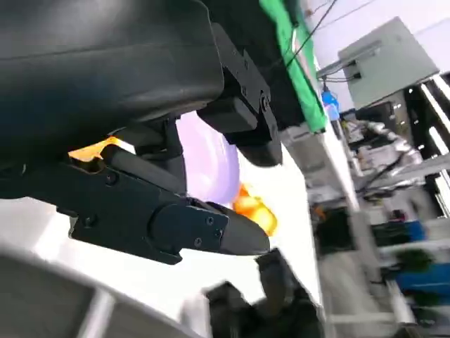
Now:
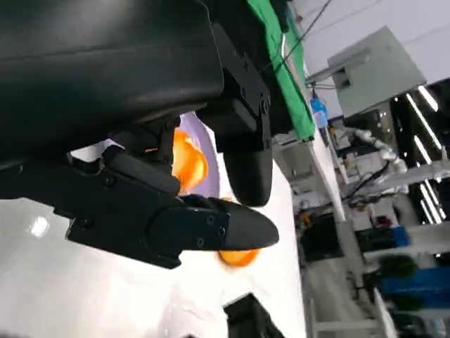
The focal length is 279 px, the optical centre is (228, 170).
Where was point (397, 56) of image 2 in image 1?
[409, 47]
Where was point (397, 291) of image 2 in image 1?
[414, 286]
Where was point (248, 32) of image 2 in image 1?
[260, 29]
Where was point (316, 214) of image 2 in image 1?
[329, 208]
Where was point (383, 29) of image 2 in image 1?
[394, 20]
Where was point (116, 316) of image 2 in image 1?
[157, 275]
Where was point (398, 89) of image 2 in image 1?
[410, 80]
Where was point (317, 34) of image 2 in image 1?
[327, 28]
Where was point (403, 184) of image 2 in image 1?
[418, 176]
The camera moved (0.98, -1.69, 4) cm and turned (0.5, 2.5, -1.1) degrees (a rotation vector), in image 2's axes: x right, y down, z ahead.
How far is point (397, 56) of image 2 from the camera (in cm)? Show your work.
Match in image 1: (409, 47)
Lens distortion: small
Corrected for the turn = (409, 47) rotated by (-0.5, -2.5, 1.1) degrees = (394, 56)
Parallax in x = 394 - 397 = -3 px, too small to triangulate
Estimated depth ≈ 130.1 cm
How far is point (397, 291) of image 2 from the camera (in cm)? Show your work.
Match in image 1: (414, 286)
Lens distortion: small
Corrected for the turn = (414, 286) rotated by (-0.5, -2.5, 1.1) degrees = (395, 289)
Parallax in x = 395 - 397 = -2 px, too small to triangulate
Estimated depth ≈ 421.3 cm
